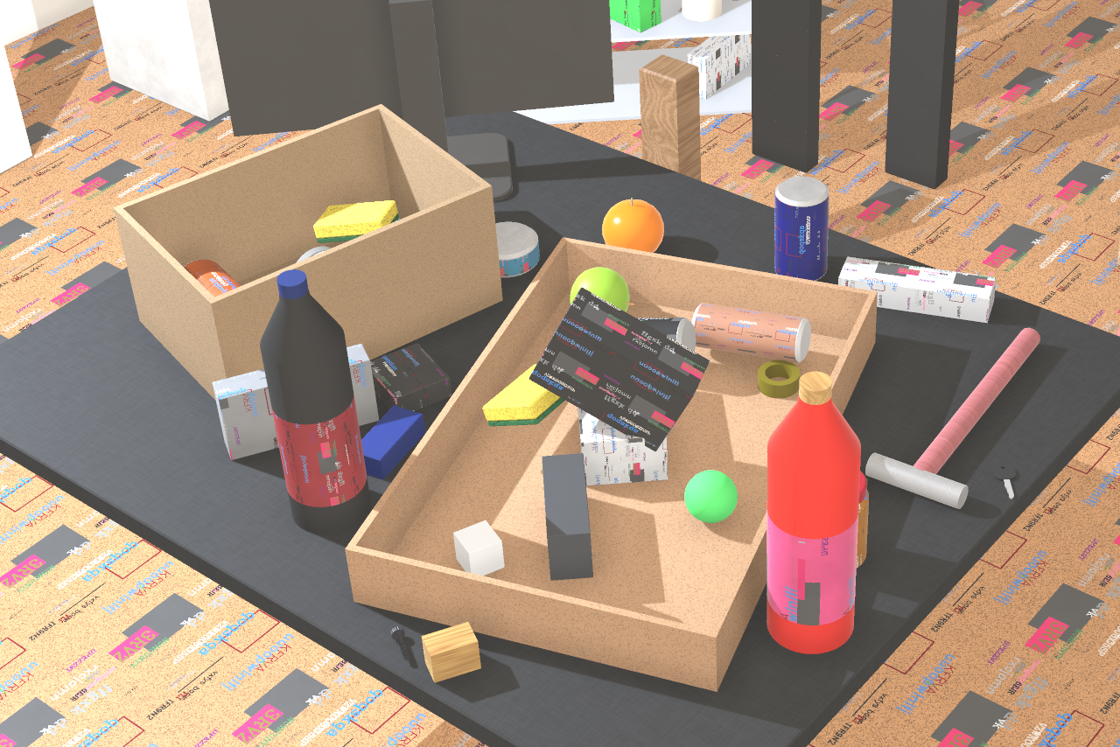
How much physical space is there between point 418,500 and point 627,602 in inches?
10.76

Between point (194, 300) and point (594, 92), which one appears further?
point (594, 92)

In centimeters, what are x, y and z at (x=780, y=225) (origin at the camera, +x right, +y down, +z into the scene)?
(27.2, -18.3, 245.2)

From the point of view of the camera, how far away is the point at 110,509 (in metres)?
2.245

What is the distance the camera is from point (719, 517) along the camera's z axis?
2121 millimetres

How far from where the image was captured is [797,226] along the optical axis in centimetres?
243.8

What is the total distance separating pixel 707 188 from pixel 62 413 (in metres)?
0.900

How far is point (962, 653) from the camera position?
9.722ft

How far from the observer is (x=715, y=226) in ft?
8.553

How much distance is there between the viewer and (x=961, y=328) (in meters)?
2.400

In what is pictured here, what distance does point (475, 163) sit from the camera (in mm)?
2751

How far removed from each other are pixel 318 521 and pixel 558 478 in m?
0.269

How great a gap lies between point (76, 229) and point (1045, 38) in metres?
2.146

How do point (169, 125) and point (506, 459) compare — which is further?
point (169, 125)

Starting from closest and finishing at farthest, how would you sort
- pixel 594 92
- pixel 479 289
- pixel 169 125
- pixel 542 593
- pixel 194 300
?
pixel 542 593 < pixel 194 300 < pixel 479 289 < pixel 594 92 < pixel 169 125

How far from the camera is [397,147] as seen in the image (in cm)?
256.4

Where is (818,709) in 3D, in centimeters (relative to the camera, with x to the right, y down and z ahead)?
(25.1, 32.6, 192.8)

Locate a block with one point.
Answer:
[451,652]

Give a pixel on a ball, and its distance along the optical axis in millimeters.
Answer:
(710, 496), 2109 millimeters
